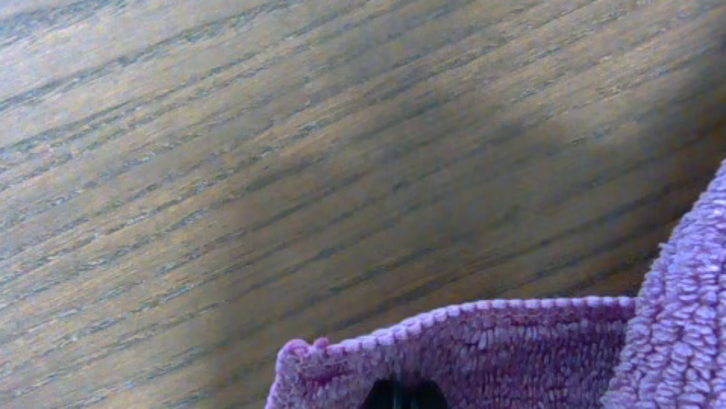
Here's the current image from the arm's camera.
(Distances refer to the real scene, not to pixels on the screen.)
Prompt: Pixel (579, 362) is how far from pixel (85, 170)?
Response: about 11.2 cm

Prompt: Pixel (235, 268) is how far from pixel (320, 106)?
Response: about 3.9 cm

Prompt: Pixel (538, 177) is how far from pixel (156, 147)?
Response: about 8.3 cm

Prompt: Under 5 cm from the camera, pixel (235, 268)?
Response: no

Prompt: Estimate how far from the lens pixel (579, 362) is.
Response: about 8.8 cm

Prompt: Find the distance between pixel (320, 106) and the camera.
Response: about 10.9 cm

